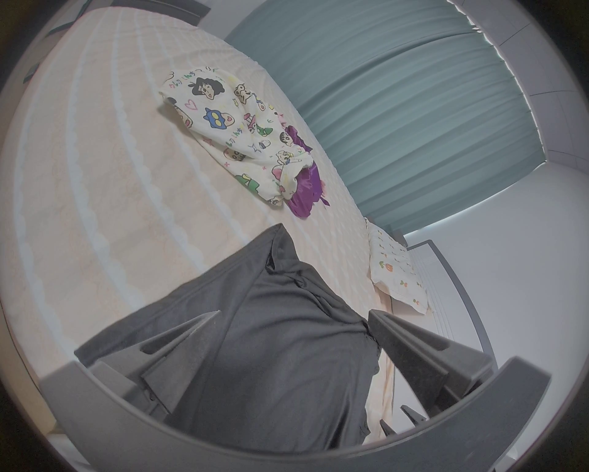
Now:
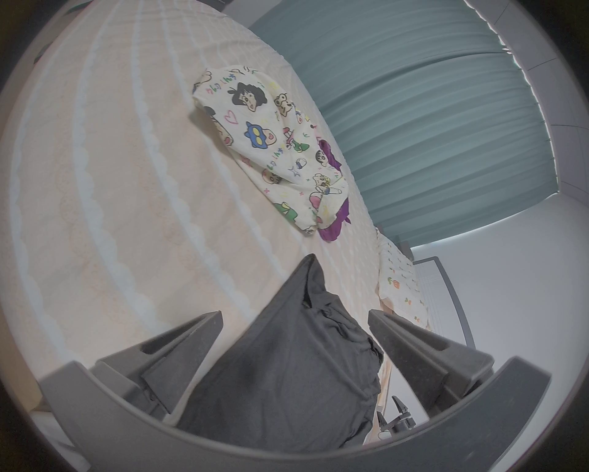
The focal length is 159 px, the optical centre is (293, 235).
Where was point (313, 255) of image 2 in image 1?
[280, 225]
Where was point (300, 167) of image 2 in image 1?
[263, 147]
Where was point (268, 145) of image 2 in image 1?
[227, 126]
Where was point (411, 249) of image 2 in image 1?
[404, 236]
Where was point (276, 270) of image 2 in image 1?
[235, 233]
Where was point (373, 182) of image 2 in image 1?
[359, 174]
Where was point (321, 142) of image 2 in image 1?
[288, 127]
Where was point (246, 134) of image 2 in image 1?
[205, 117]
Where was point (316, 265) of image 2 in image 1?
[283, 232]
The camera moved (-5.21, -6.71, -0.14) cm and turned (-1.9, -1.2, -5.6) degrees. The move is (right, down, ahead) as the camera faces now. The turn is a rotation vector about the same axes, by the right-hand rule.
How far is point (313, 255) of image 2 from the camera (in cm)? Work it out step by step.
In image 1: (280, 225)
Lens distortion: small
Corrected for the turn = (280, 225) rotated by (1.9, 1.2, 5.6) degrees = (285, 219)
Shift in y = 219 - 255 = -36 px
Pixels from centre = 219 - 235 = -16 px
Depth = (focal length * move down - pixels from centre * move ahead) / shift = (159 * (-6.71) - (-16) * (-0.14)) / (-36) = (-1066.89 - 2.24) / (-36) = -1069.13 / (-36) = 29.7 cm
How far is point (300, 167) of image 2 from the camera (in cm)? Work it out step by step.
In image 1: (263, 147)
Lens distortion: too large to triangulate
Estimated depth: about 31.0 cm
